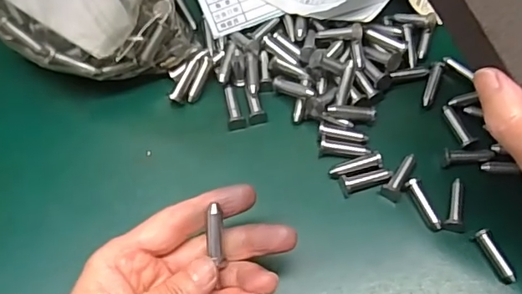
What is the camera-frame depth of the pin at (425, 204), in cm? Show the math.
Edge pixels: (409, 178), (438, 230)
Physical size across the line of sight ≈ 3.3 cm
Apparent size = √((438 − 409)² + (230 − 178)²) = 60 px
Focal length ≈ 510 px
Depth = focal length × physical size ÷ apparent size = 510 × 3.3 ÷ 60 = 28.1 cm
